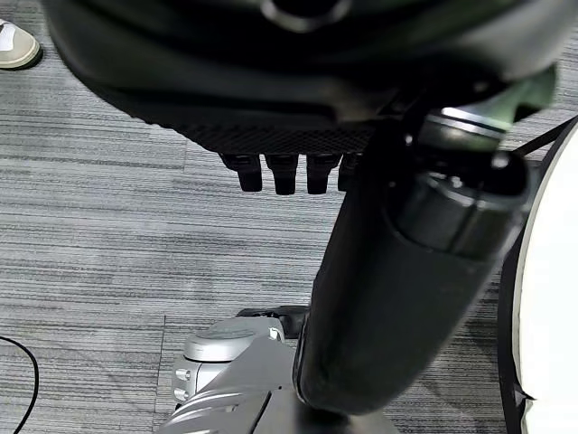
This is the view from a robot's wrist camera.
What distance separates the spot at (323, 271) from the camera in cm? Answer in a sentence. In camera coordinates, the spot at (323, 271) has a depth of 7.4 cm.
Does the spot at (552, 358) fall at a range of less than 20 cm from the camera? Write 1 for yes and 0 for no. 0
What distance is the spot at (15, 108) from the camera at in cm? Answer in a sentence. The photo places the spot at (15, 108) at a depth of 65.6 cm.
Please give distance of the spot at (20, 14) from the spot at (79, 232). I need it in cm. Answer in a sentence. Measured in 3D, the distance from the spot at (20, 14) to the spot at (79, 232) is 60.9 cm.
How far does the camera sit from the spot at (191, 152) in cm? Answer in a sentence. Looking through the camera, the spot at (191, 152) is about 66.6 cm away.
